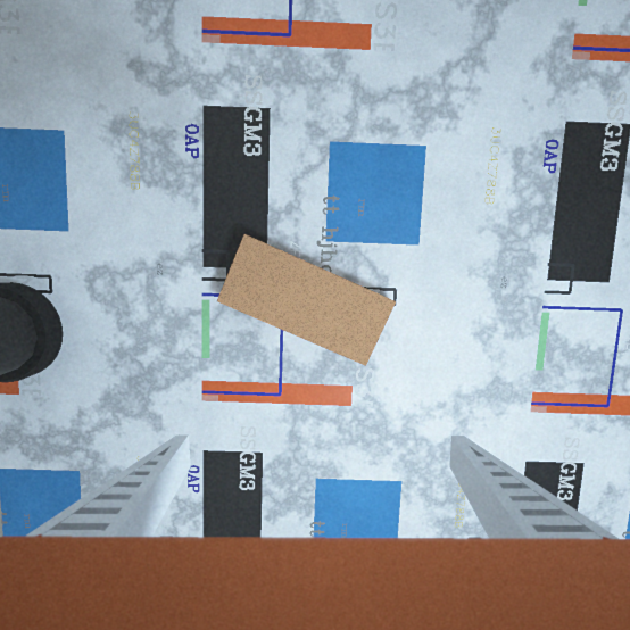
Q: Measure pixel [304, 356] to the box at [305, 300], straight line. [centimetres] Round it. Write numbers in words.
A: six centimetres
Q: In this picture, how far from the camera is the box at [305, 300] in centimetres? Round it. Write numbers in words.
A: thirty-four centimetres
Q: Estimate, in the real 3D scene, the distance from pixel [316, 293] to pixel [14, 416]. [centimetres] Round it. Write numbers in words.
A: thirty-two centimetres
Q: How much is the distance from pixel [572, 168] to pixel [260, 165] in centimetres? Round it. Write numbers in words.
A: twenty-eight centimetres
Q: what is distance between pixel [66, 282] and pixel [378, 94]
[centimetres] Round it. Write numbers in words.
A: thirty-three centimetres
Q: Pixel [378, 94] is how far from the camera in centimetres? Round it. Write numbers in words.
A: thirty-five centimetres
